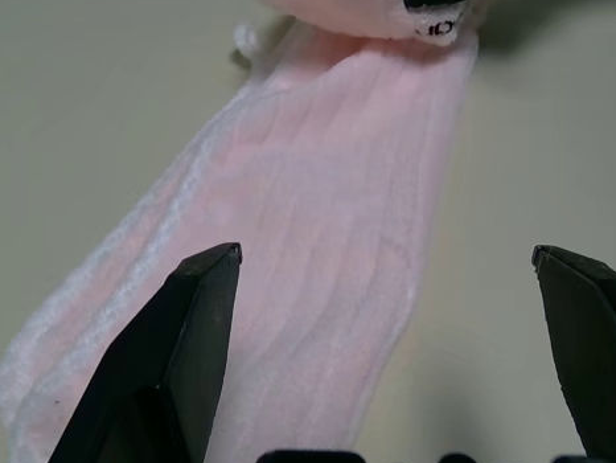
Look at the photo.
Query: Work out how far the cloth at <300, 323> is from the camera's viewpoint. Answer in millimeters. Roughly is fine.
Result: Around 192 mm.
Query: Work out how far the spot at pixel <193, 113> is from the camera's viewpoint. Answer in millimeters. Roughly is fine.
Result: Around 294 mm.
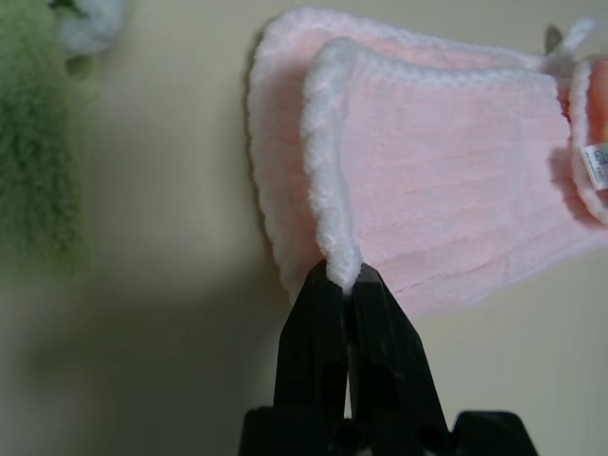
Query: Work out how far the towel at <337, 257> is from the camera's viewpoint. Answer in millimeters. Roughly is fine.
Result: Around 101 mm.
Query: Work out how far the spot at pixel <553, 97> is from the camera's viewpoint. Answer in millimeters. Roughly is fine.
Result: Around 192 mm.
